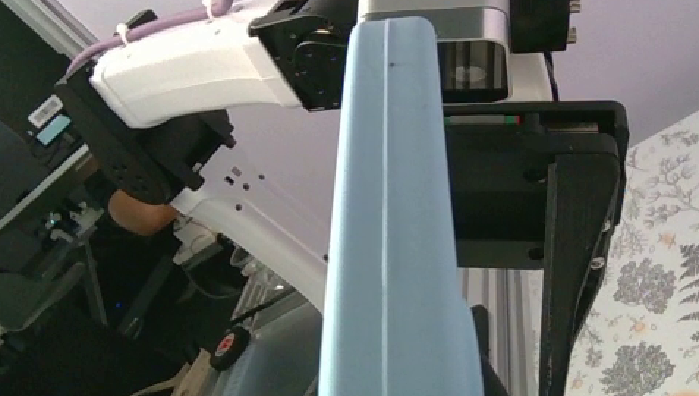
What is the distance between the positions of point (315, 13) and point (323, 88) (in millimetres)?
44

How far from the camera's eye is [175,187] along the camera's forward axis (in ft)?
1.64

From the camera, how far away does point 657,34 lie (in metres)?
0.69

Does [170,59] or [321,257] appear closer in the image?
[170,59]

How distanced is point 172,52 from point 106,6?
474 millimetres

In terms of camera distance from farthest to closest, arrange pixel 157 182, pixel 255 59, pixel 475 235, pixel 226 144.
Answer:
pixel 226 144
pixel 157 182
pixel 255 59
pixel 475 235

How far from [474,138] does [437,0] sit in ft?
0.18

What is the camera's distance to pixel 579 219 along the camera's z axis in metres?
0.19

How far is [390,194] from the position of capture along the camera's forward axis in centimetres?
8.7

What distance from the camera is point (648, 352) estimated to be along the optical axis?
0.51 meters

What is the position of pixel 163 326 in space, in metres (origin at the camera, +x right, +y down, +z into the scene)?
(-0.972, 0.670, 3.447)

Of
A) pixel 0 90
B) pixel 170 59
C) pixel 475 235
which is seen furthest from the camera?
pixel 0 90

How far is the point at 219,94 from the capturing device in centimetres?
39.0

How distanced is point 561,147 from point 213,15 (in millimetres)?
254

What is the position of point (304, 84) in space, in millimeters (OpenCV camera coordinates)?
(-24, -61, 335)

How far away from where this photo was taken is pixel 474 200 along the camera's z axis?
0.745 feet

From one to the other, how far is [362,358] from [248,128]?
816mm

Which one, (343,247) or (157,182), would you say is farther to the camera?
(157,182)

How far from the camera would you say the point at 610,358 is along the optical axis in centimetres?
53.8

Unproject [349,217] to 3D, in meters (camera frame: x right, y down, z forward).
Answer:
(0.000, 0.003, 0.086)

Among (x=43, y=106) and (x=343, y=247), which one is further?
(x=43, y=106)

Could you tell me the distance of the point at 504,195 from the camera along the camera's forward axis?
222 millimetres

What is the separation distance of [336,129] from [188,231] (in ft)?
2.90
